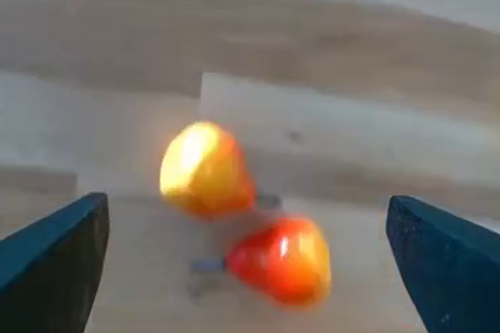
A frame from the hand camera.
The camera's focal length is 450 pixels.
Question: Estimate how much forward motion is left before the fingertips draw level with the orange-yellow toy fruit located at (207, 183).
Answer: About 1.1 inches

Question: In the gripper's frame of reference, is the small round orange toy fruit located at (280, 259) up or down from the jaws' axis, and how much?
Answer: 1.3 inches down

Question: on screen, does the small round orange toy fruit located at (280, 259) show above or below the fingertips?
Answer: Below

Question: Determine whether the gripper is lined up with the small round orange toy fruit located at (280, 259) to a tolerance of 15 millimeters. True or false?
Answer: False

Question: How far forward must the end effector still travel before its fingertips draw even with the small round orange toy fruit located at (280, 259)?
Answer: About 1.2 inches

